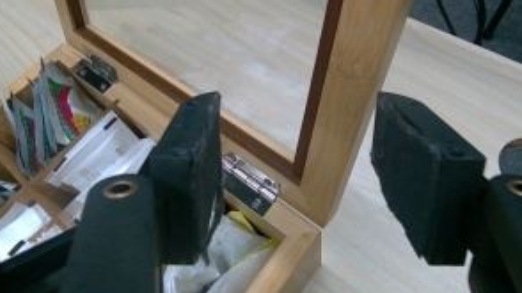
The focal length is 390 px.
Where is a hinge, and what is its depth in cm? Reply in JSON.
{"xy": [247, 183], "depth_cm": 20.4}
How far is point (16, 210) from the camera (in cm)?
21.9
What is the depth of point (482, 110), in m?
0.29
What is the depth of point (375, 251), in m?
0.25
